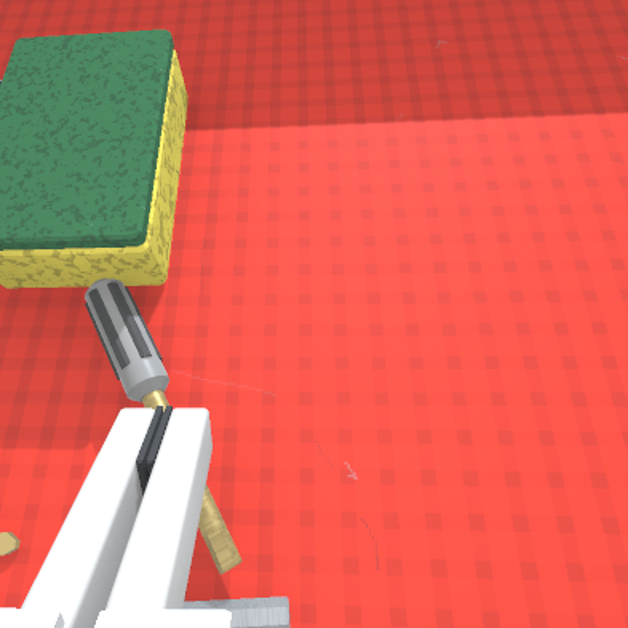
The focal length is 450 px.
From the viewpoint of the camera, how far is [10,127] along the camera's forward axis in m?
0.148

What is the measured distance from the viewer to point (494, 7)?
0.224 m

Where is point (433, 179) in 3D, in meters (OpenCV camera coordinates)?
(0.044, -0.050, 0.180)

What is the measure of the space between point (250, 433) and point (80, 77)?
13.8 cm

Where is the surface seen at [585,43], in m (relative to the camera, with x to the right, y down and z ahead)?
(0.113, -0.114, 0.213)

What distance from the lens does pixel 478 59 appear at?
0.209 m

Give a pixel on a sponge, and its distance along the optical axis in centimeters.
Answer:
(79,163), 14.1 centimeters

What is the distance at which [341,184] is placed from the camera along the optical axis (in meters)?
0.178

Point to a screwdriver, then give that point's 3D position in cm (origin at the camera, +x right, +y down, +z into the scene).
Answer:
(147, 387), at (-4.9, 2.2, 12.8)

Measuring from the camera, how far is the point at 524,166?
18.3cm

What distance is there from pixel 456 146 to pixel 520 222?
0.041 m

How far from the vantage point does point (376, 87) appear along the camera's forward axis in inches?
7.93

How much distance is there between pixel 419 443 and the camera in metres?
0.136

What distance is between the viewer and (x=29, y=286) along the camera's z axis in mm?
152
